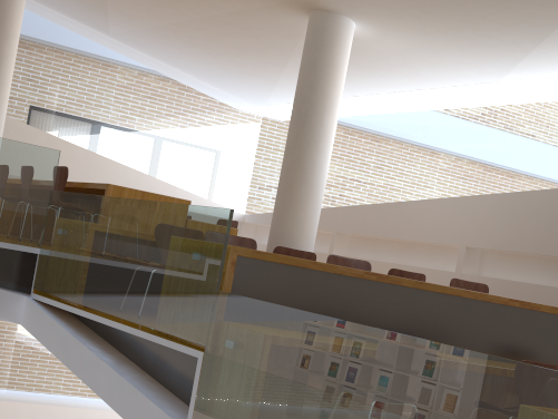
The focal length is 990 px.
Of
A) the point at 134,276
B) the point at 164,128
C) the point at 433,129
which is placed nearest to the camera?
the point at 134,276

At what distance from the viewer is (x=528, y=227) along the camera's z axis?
29.7ft

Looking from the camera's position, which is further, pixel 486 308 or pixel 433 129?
pixel 433 129

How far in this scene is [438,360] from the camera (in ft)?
13.1

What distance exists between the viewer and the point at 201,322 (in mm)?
5447

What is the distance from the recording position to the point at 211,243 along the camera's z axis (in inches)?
217

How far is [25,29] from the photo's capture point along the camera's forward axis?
475 inches

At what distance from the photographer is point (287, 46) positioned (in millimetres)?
10505

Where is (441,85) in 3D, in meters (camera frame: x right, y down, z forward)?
(1.64, -1.25, 10.36)

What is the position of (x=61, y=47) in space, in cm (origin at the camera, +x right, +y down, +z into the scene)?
(-270, -201, 1232)

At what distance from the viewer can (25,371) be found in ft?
40.1

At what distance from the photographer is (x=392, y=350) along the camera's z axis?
4.20m

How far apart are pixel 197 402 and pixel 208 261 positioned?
2.58ft

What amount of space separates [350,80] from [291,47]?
95cm

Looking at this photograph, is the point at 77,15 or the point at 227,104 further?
the point at 227,104

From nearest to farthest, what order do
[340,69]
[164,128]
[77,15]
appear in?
[340,69] < [77,15] < [164,128]

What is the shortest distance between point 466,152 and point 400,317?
14.4 ft

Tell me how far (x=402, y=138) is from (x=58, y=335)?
5.37 m

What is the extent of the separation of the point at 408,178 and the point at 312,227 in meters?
2.15

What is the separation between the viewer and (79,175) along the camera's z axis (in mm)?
12251

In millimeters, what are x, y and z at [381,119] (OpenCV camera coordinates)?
(1152, -1006, 11445)

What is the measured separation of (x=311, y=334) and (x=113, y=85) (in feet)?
28.3

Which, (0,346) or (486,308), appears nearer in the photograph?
(486,308)
